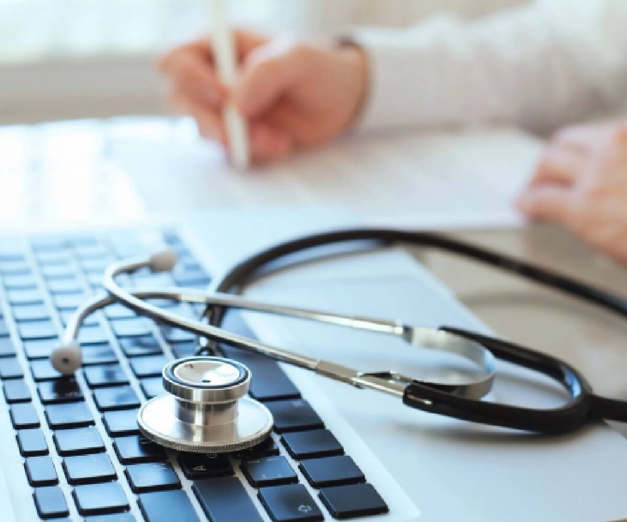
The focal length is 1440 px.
(1) What's the camera depth reading for the white document near x=341, y=175?
Options: 182.5 cm | 40.1 cm | 389.2 cm | 85.5 cm
Solution: 85.5 cm
(2) What's the camera depth reading for the stethoscope chest piece near x=205, y=408?
Options: 34.5 cm | 102.7 cm | 49.6 cm | 71.3 cm
Solution: 49.6 cm
(3) What's the camera depth reading for the surface at x=463, y=276?
Options: 69.5 cm | 39.7 cm
Solution: 69.5 cm
(4) What's the camera depth reading for the surface at x=23, y=371?
Options: 114.1 cm | 54.1 cm
Solution: 54.1 cm
